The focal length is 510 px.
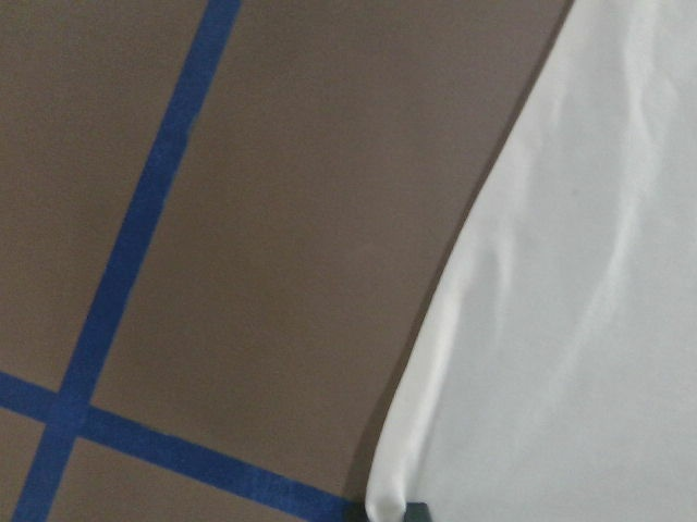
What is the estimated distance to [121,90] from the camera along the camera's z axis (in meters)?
0.158

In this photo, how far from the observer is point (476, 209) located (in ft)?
0.513

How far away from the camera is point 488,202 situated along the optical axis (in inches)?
6.16

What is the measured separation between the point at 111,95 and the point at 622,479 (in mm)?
197

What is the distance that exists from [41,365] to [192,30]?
0.374 feet

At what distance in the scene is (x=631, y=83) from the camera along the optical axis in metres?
0.158

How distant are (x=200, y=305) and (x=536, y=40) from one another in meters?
0.133

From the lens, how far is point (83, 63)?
0.159 meters

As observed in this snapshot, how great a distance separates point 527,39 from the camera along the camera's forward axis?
0.158m

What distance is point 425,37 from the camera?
0.158 m

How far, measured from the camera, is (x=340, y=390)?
154mm

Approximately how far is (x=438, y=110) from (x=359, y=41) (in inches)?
1.29

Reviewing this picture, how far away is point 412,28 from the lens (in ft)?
0.520

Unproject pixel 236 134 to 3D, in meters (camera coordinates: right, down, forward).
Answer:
(-0.035, -0.040, 0.158)

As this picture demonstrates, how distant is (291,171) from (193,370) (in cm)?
6.8

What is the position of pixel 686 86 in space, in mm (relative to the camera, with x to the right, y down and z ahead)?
(105, -56, 157)

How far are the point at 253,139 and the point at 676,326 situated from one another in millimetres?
142

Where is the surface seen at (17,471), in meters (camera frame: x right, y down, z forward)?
(-0.101, 0.063, 0.153)
